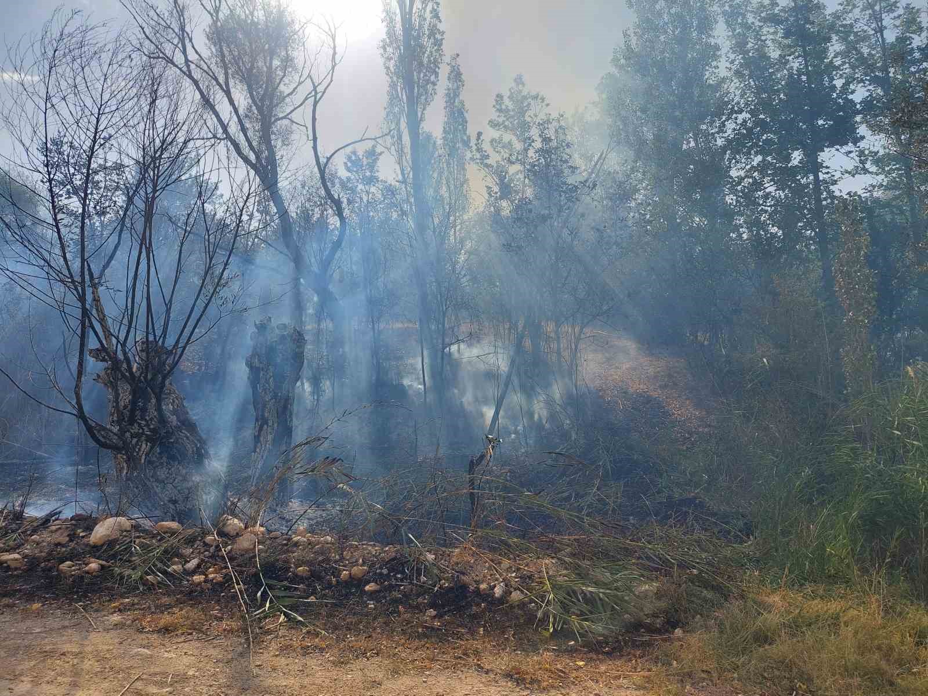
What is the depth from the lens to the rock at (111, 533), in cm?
442.2
